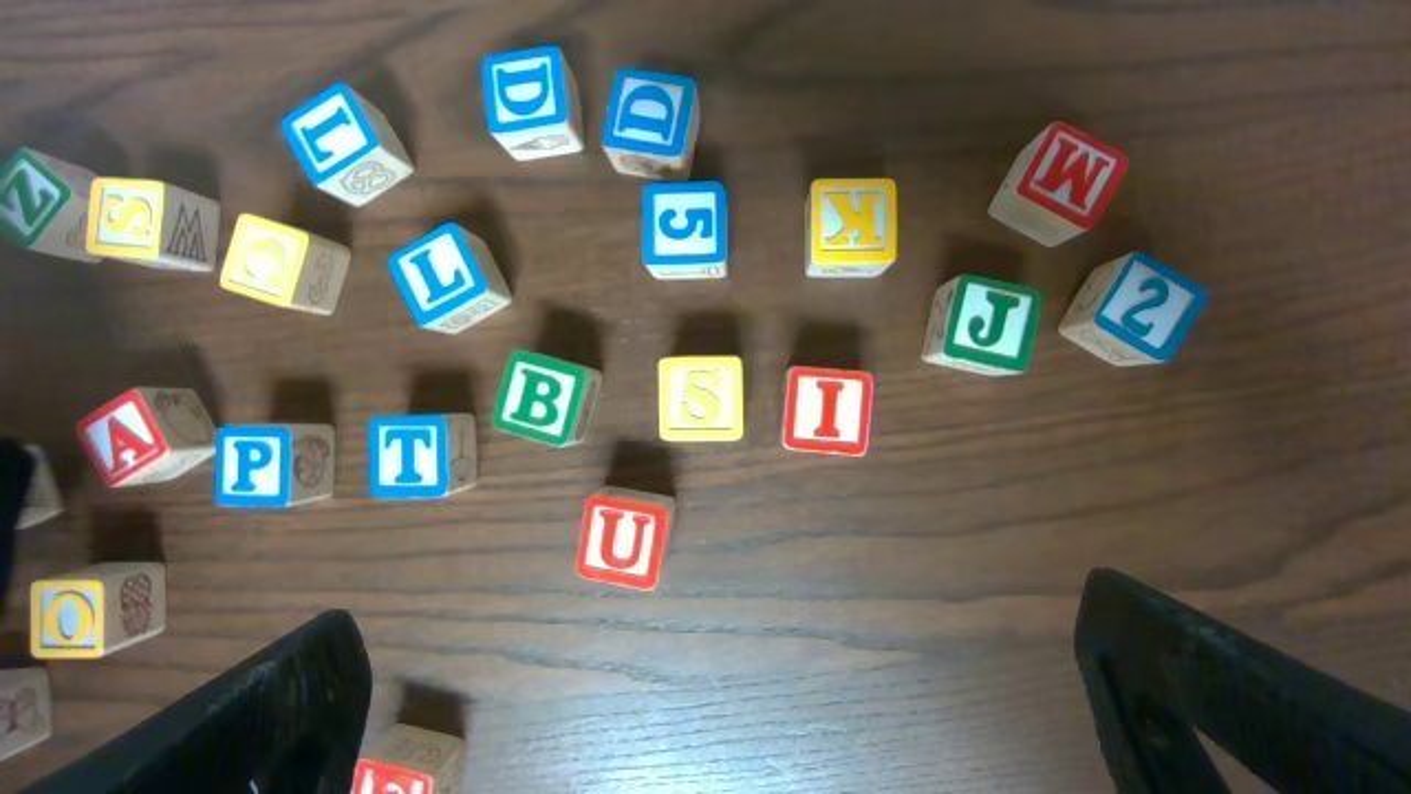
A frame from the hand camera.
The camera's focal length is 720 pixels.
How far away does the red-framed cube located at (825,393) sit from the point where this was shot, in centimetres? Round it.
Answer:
The depth is 25 centimetres.
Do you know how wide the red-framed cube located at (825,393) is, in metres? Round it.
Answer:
The red-framed cube located at (825,393): about 0.03 metres.
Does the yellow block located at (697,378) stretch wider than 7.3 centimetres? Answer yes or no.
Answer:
No.
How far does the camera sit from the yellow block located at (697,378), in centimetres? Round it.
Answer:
Looks like 26 centimetres.
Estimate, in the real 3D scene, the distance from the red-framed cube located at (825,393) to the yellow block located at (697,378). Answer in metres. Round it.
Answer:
Approximately 0.05 metres.
